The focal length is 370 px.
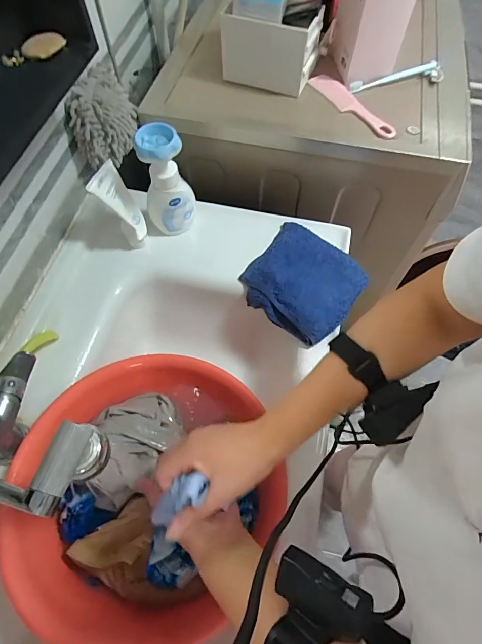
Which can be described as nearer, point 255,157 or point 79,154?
point 79,154

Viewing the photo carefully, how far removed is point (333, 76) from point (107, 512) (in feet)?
2.85

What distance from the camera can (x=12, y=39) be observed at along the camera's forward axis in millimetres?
461

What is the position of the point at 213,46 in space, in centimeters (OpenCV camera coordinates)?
(-5.5, -54.4, 73.9)

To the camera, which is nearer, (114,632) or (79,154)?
(114,632)

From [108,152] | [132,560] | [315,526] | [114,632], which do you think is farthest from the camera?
[315,526]

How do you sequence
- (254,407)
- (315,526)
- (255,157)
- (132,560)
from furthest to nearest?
1. (315,526)
2. (255,157)
3. (254,407)
4. (132,560)

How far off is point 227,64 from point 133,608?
2.864 ft

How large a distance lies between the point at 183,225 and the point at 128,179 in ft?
0.52

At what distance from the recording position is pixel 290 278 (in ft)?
2.10

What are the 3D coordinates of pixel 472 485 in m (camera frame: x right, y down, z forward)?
(0.161, 0.113, 0.260)

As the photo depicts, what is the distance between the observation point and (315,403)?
0.36 m

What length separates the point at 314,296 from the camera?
2.059ft

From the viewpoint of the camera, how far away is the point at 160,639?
0.41 metres

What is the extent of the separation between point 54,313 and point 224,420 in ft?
1.18

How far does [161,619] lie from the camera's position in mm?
443

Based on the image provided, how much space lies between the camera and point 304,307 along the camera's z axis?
61.9 centimetres

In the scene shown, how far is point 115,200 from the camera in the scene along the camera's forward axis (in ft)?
2.00

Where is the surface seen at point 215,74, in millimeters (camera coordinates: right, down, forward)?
(-49, -485, 734)

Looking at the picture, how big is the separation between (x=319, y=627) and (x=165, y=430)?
13.03 inches

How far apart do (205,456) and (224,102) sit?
672 mm

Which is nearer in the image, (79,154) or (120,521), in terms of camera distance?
(120,521)

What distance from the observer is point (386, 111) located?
77.0 cm
